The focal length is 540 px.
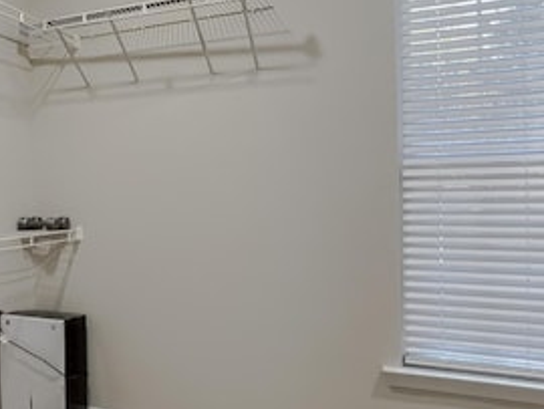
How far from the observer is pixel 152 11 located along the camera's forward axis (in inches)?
95.9

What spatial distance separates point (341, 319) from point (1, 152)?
175cm

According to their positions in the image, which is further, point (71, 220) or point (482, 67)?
point (71, 220)

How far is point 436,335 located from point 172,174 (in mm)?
1273

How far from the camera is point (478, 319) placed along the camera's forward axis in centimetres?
225

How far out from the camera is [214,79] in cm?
242

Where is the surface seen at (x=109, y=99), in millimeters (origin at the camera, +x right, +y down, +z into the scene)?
(-814, -521, 2546)

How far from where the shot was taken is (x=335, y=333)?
2347 millimetres

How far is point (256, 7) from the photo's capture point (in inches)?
92.9

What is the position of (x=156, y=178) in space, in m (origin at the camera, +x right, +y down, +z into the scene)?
(-0.57, -0.13, 2.50)

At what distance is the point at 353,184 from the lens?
7.54 feet

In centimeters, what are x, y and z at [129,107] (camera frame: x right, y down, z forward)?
(-70, -47, 253)

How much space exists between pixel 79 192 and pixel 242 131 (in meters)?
0.91

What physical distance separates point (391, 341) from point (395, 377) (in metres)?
0.14

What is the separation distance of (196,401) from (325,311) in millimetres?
747

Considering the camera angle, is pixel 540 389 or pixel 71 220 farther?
pixel 71 220

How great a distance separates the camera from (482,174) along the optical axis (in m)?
2.22

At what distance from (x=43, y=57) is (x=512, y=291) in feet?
7.74

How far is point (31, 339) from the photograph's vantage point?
7.89 feet

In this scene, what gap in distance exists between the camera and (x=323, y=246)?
234cm

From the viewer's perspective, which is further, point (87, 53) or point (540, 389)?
point (87, 53)
